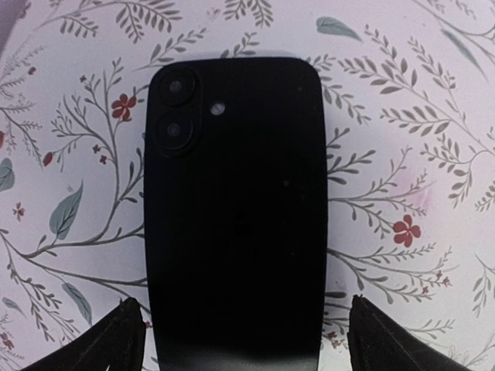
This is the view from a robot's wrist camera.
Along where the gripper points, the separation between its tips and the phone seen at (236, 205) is 21mm.
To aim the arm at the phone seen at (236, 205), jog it 4mm left and 38mm up.
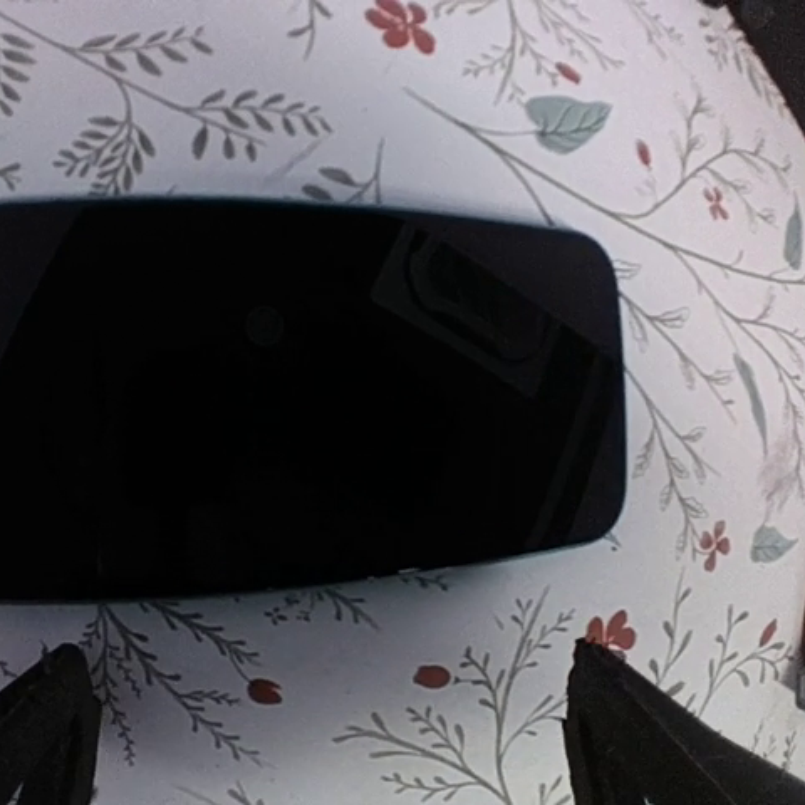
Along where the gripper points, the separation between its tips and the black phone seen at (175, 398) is 23mm.
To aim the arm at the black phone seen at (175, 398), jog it 26mm left and 46mm up.
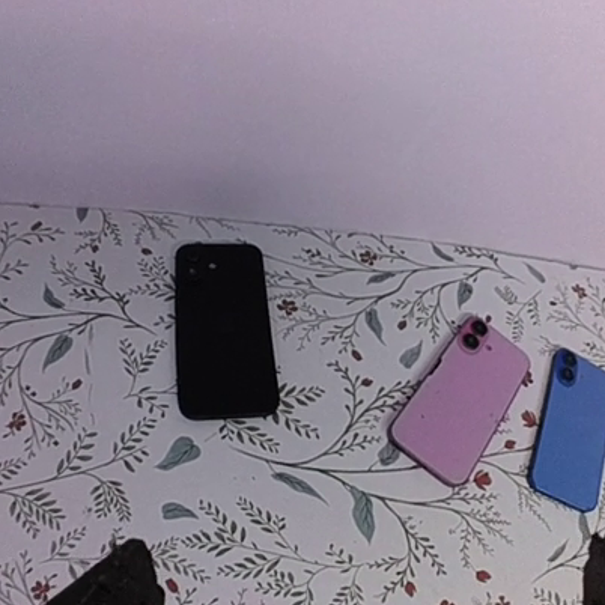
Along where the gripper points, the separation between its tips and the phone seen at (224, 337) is 259mm.
